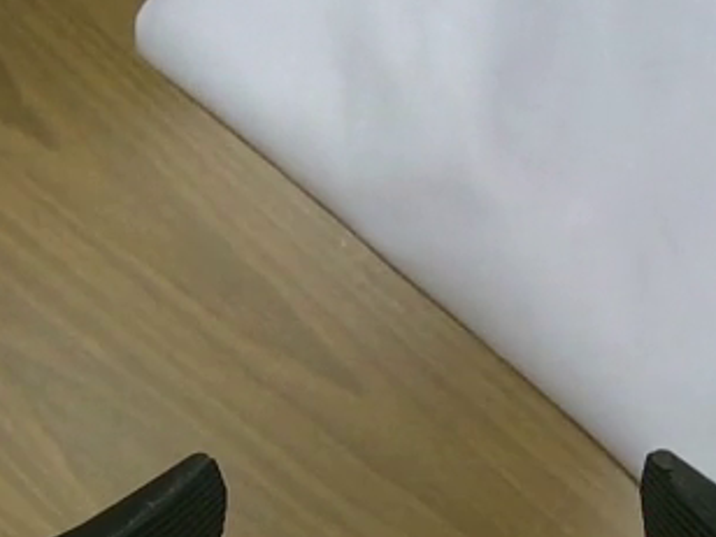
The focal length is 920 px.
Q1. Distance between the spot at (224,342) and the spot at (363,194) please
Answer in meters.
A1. Just about 0.071 m.

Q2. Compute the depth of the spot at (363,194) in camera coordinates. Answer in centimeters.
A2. It's 27.4 cm away.

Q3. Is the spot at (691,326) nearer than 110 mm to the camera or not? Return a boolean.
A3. False

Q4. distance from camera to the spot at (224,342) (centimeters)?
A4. The camera is 30.3 cm from the spot at (224,342).

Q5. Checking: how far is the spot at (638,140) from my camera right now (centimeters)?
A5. Maybe 25.5 cm.

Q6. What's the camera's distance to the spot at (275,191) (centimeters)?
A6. Looks like 30.9 cm.

